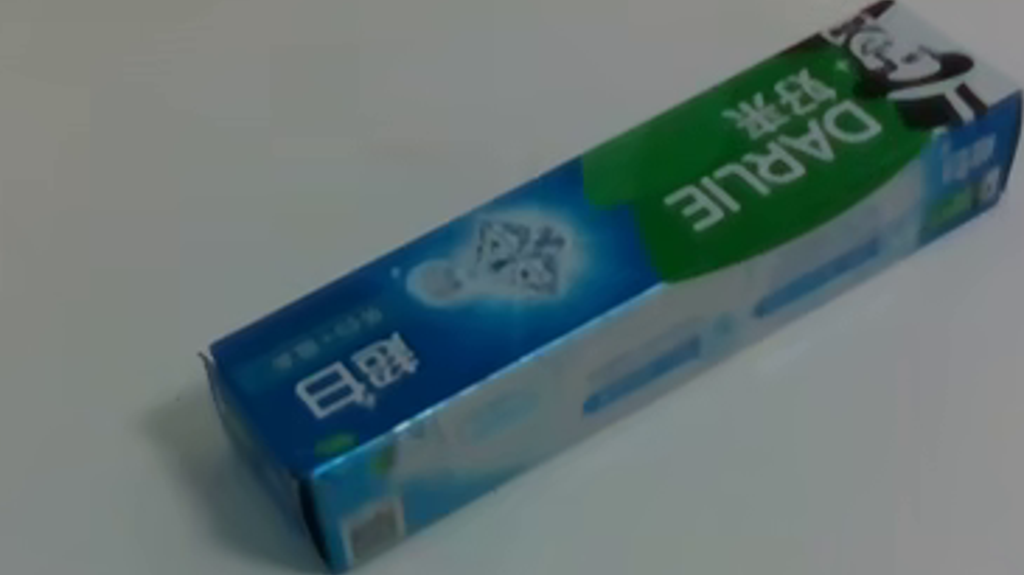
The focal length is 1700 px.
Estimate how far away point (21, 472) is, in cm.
47.5
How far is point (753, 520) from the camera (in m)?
0.451
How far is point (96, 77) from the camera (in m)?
0.584
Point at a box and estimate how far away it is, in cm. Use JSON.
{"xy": [402, 391], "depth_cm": 42.5}
